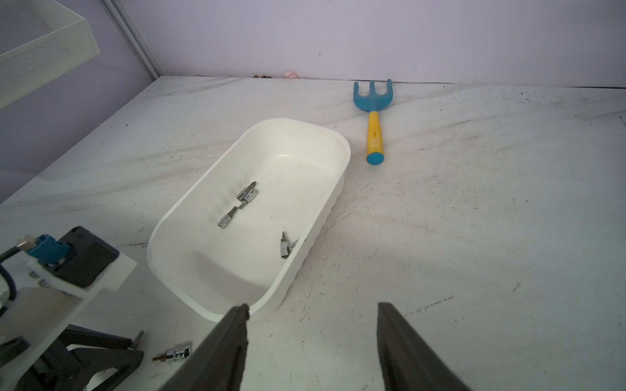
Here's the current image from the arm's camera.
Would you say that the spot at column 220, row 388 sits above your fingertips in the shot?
No.

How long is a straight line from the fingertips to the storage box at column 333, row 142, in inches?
9.4 in.

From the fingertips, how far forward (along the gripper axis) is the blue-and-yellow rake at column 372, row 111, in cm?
33.7 cm.

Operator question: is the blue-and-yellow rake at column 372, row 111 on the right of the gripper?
Yes.

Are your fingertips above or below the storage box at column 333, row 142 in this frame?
Below.

